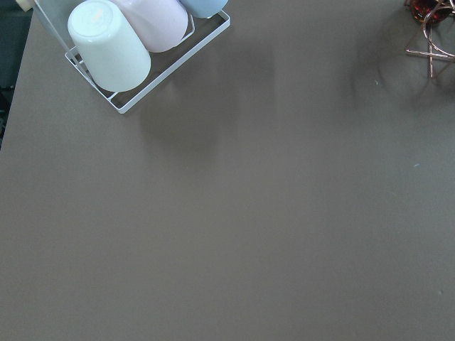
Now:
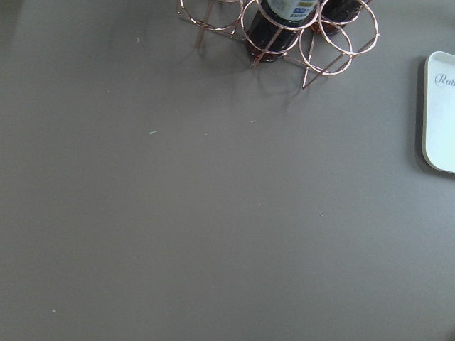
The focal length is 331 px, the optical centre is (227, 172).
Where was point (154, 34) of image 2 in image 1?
[388, 74]
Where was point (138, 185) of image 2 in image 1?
[419, 218]
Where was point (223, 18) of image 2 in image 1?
[447, 45]
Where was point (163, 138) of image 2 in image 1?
[428, 169]
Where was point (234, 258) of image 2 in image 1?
out of view
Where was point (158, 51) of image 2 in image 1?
[396, 88]
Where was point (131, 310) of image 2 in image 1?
out of view
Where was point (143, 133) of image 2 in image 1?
[407, 166]
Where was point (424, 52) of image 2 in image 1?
out of view
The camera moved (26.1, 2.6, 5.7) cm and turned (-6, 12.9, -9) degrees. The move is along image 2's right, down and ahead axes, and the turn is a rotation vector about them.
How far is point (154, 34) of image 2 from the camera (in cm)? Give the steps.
Same point in image 1: (388, 74)
Lens distortion: small
With the camera's turn undone = (388, 74) rotated by (6, -12.9, 9) degrees = (322, 65)
Disparity in x = 322 - 154 = 168 px
Pixels from centre = 322 - 227 = 95 px
Depth = (focal length × move right - pixels from centre × move ahead) / disparity = (331 × 26.1 - 95 × 5.7) / 168 = (8639.1 - 541.5) / 168 = 8097.6 / 168 = 48.2 cm
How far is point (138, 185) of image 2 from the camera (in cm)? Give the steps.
Same point in image 1: (419, 218)
Lens distortion: small
With the camera's turn undone = (419, 218) rotated by (6, -12.9, 9) degrees = (322, 201)
Disparity in x = 322 - 138 = 184 px
Pixels from centre = 322 - 227 = 95 px
Depth = (focal length × move right - pixels from centre × move ahead) / disparity = (331 × 26.1 - 95 × 5.7) / 184 = (8639.1 - 541.5) / 184 = 8097.6 / 184 = 44.0 cm
